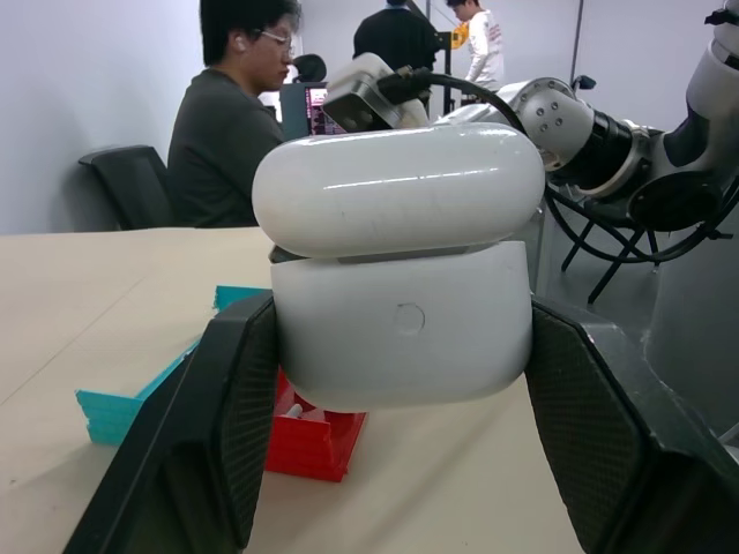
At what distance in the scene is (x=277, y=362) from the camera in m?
0.094

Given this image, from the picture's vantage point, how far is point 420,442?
304 millimetres

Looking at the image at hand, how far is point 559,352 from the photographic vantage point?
0.082 metres

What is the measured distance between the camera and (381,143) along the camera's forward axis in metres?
0.083

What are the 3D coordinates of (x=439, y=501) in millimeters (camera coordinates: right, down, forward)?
(43, 130, 262)

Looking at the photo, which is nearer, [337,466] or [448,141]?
[448,141]

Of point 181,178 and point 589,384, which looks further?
point 181,178

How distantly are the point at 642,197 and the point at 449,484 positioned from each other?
0.872ft

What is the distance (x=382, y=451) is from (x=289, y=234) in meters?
0.248

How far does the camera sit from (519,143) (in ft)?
0.276

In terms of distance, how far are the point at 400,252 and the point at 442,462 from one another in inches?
9.50

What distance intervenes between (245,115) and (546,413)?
966 mm

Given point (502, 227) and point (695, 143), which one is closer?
point (502, 227)

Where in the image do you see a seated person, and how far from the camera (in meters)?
(232,128), 0.928 meters

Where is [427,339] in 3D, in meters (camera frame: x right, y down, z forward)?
(0.011, 0.011, 0.085)

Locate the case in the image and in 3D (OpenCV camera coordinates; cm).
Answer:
(398, 278), at (0.6, 0.0, 8.3)

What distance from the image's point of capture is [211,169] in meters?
0.951

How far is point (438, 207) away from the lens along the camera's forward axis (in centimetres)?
7.9

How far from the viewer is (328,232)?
8.0 cm
